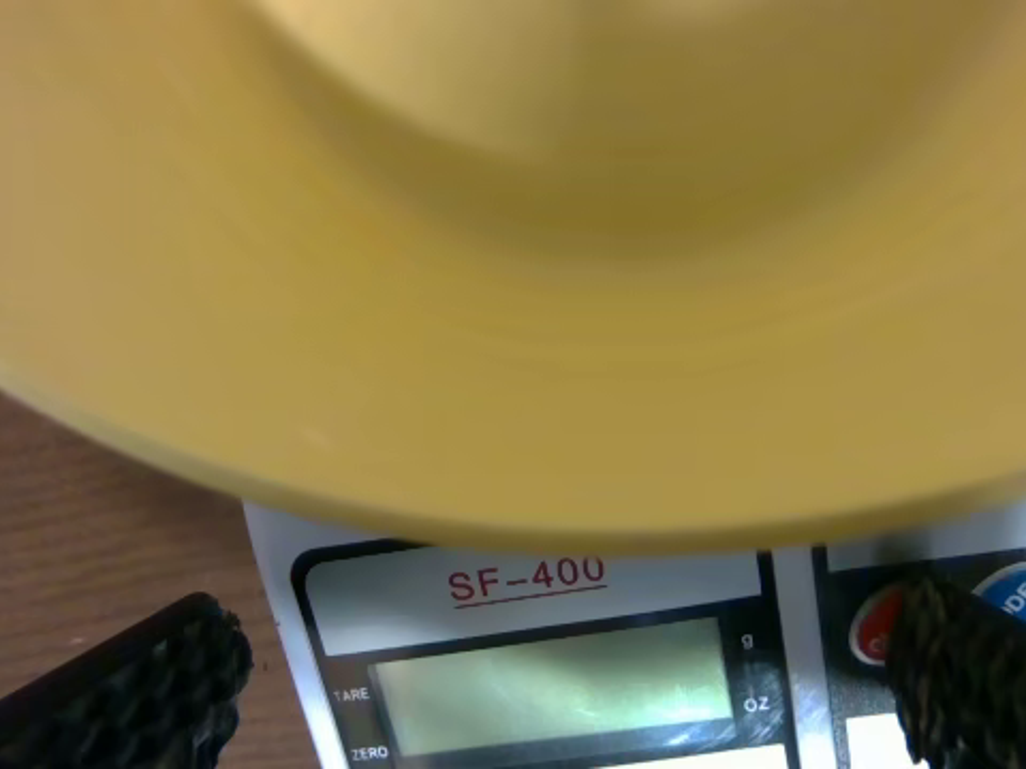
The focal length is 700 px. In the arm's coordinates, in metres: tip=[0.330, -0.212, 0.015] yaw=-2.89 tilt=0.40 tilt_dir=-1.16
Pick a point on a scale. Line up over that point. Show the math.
Scale: at (520, 582)
Where the gripper would land: (562, 618)
Error right in the picture ≈ -0.006 m
Error up in the picture ≈ 0.006 m
Picture right, in the arm's axes = (cos(yaw), sin(yaw)) = (cos(-2.89), sin(-2.89)) = (-0.969, -0.249)
Picture up, in the arm's axes = (-sin(yaw), cos(yaw)) = (0.249, -0.969)
Move = error right × picture right + error up × picture up = -0.006 × (-0.969, -0.249) + 0.006 × (0.249, -0.969) = (0.007, -0.004) m
Goal = tip + move = (0.330, -0.212) + (0.007, -0.004) = (0.337, -0.216) m
Distance to move = √(0.007² + (-0.004)²) = 0.008 m
Lined up already (within 0.02 m)? 0.008 < 0.02, so yes
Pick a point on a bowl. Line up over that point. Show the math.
Bowl: at (561, 257)
Where the gripper would land: (562, 618)
Error right in the picture ≈ 0.001 m
Error up in the picture ≈ 0.048 m
Picture right, in the arm's axes = (cos(yaw), sin(yaw)) = (cos(-2.89), sin(-2.89)) = (-0.969, -0.249)
Picture up, in the arm's axes = (-sin(yaw), cos(yaw)) = (0.249, -0.969)
Move = error right × picture right + error up × picture up = 0.001 × (-0.969, -0.249) + 0.048 × (0.249, -0.969) = (0.011, -0.047) m
Goal = tip + move = (0.330, -0.212) + (0.011, -0.047) = (0.341, -0.259) m
Distance to move = √(0.011² + (-0.047)²) = 0.048 m
Lined up already (within 0.02 m)? 0.048 ≥ 0.02, so no
